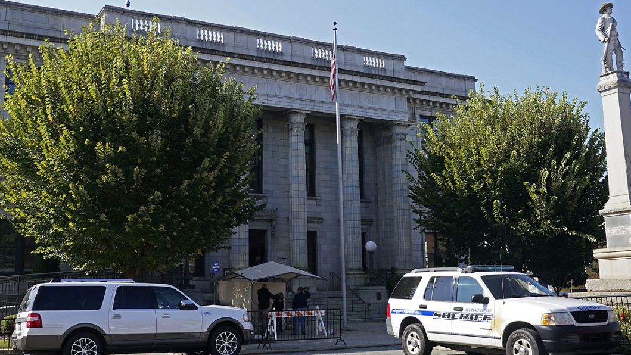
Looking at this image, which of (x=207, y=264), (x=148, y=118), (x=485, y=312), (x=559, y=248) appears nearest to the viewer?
(x=485, y=312)

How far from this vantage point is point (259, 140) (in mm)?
31762

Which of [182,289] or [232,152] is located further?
[182,289]

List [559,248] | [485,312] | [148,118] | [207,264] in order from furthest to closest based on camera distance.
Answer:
1. [207,264]
2. [559,248]
3. [148,118]
4. [485,312]

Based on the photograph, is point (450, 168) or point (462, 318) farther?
point (450, 168)

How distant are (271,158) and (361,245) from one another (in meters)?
6.34

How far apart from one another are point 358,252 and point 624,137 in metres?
15.9

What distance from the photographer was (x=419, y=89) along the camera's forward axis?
111 feet

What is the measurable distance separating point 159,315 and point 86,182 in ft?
15.7

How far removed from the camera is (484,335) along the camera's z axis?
39.5 ft

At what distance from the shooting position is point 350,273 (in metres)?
30.3

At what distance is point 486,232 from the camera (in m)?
24.9

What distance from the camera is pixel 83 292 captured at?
1381cm

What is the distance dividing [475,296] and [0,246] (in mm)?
21113

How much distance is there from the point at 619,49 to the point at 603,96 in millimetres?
1445

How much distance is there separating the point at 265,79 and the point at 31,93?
43.8ft

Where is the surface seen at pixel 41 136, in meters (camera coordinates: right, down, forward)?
(-7.54, -1.14, 17.46)

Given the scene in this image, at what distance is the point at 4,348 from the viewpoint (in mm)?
16991

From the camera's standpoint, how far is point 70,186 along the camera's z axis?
656 inches

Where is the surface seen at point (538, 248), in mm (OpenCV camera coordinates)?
(8351, 2668, 24024)

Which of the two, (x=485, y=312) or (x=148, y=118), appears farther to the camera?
(x=148, y=118)

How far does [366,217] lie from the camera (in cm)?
3395

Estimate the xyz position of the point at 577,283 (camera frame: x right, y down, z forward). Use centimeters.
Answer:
(1327, 535, 3248)
